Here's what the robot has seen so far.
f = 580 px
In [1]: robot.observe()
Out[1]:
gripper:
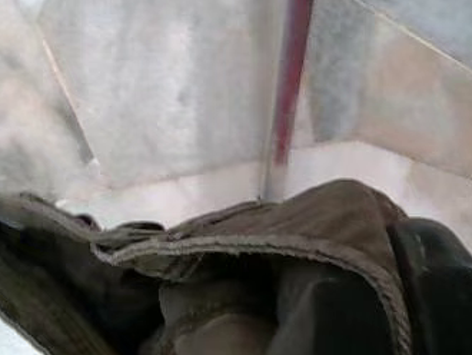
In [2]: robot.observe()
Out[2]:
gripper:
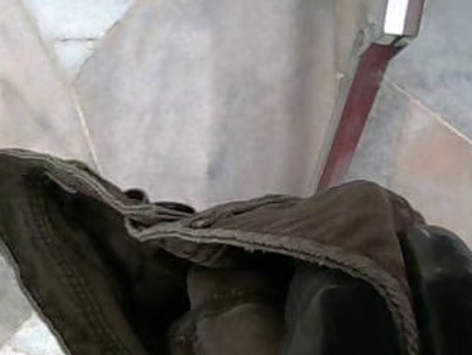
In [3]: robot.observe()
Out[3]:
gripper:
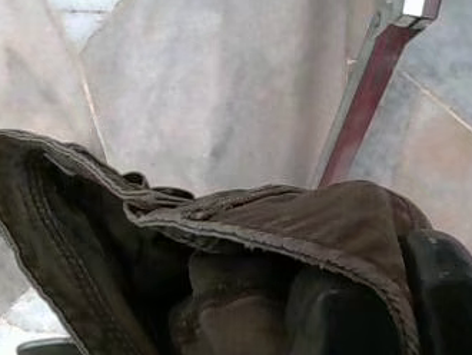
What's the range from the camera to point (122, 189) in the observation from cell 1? About 63.1 cm
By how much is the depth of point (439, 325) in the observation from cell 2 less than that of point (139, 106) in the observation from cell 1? 58.0 cm
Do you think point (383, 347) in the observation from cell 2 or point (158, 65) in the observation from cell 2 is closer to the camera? Point (383, 347) in the observation from cell 2
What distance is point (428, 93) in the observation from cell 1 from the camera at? About 67.1 cm
